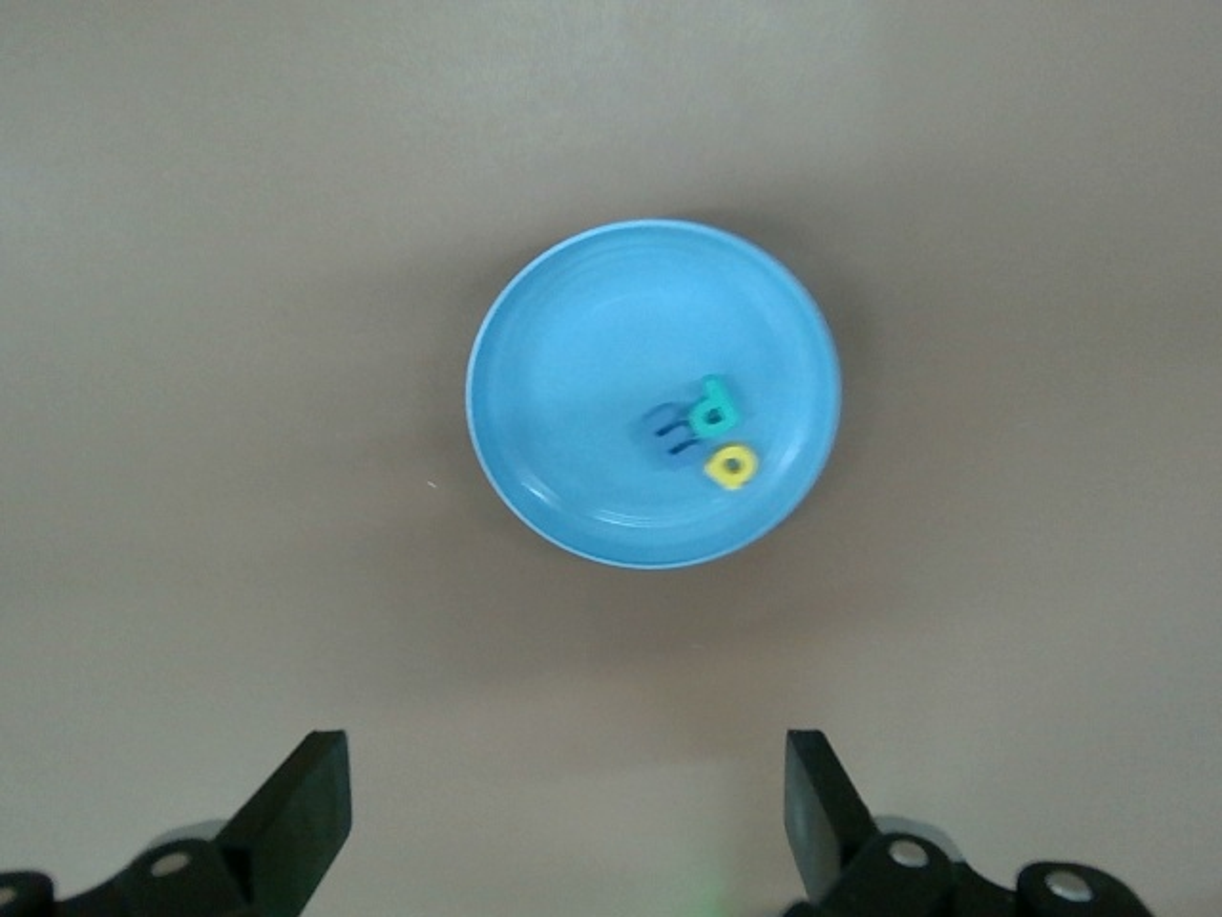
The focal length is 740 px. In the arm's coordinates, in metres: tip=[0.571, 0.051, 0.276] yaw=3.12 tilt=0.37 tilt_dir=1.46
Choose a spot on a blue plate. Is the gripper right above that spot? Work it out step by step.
Blue plate: pixel (655, 373)
Spot straight below the gripper: (611, 367)
Error right in the picture ≈ 0.024 m
Error up in the picture ≈ -0.004 m
Picture right, in the arm's axes = (cos(yaw), sin(yaw)) = (cos(3.12), sin(3.12)) = (-1.000, 0.022)
Picture up, in the arm's axes = (-sin(yaw), cos(yaw)) = (-0.022, -1.000)
Move = error right * picture right + error up * picture up = 0.024 * (-1.000, 0.022) + (-0.004) * (-0.022, -1.000) = (-0.024, 0.005) m
New position = tip + move = (0.571, 0.051) + (-0.024, 0.005) = (0.547, 0.056) m
Length of the move = sqrt((-0.024)^2 + 0.005^2) = 0.025 m
Lined up (within 0.02 m)? 0.025 >= 0.02, so no
